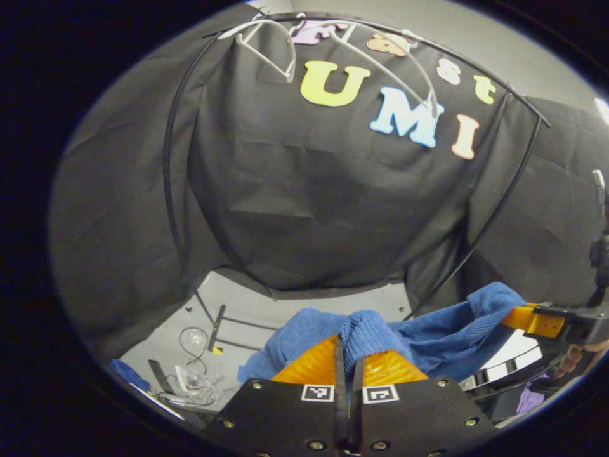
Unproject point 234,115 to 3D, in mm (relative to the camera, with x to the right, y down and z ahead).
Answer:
(-376, -615, 808)

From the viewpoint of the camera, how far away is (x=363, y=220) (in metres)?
1.06

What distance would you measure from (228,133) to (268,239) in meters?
0.68

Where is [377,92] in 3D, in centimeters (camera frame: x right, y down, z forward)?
(32.9, -81.8, 78.1)

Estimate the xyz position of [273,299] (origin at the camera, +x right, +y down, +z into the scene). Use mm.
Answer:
(-202, 482, 1159)

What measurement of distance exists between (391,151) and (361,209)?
39.4 centimetres

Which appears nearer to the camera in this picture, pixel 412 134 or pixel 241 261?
pixel 412 134

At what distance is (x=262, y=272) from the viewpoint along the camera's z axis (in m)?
1.21

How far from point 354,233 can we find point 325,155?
0.51m

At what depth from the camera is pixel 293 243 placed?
112.1 centimetres

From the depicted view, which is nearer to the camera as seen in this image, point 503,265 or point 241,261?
point 503,265

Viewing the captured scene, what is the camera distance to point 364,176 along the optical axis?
37.68 inches

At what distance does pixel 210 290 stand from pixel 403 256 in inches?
50.57

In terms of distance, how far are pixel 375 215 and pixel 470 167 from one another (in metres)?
0.76

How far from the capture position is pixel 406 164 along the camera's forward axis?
93.9 cm

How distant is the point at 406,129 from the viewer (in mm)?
859

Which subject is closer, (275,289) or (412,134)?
(412,134)

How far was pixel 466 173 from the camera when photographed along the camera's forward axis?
0.93 meters

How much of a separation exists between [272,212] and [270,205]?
0.04 metres

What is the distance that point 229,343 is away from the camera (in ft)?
2.67

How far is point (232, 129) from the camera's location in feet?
2.75
